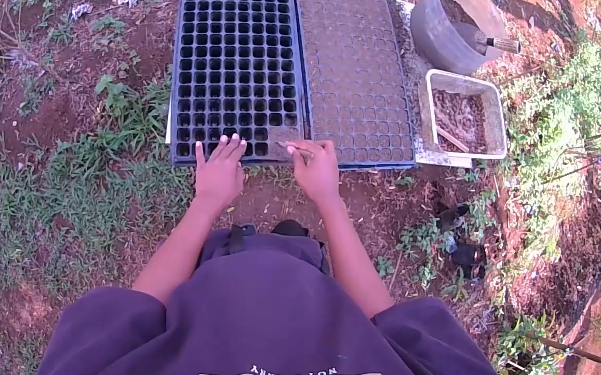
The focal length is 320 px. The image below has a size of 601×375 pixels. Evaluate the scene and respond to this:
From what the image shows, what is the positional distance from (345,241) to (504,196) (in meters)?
1.625

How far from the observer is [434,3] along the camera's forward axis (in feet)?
2.118

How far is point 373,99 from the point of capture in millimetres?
723

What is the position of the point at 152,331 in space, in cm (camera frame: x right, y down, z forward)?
(-13.5, 14.0, 25.6)

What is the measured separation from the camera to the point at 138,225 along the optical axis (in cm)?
128.6

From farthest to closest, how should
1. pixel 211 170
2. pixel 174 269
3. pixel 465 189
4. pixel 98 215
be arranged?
pixel 465 189 > pixel 98 215 > pixel 211 170 > pixel 174 269

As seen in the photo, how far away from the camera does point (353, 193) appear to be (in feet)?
5.031

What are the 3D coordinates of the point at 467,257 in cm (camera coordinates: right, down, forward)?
(84.7, 35.0, 141.8)

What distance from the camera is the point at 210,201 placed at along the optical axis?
0.509 m

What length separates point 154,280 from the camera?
378 millimetres

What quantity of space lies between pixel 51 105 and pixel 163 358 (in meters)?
1.526

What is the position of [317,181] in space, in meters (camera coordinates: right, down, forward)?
(0.029, -0.010, 0.521)

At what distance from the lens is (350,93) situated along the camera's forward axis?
70.6cm

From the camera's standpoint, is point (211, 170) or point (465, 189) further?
point (465, 189)

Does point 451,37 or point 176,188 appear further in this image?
point 176,188

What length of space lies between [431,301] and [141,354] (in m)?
0.364

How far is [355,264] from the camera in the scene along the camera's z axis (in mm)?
457

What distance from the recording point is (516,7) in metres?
2.126

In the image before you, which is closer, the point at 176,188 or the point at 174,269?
the point at 174,269

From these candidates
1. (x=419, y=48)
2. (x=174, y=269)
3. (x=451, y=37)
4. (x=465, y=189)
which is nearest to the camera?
(x=174, y=269)

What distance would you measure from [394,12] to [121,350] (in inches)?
39.21

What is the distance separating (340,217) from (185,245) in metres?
0.238

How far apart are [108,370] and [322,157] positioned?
17.22 inches
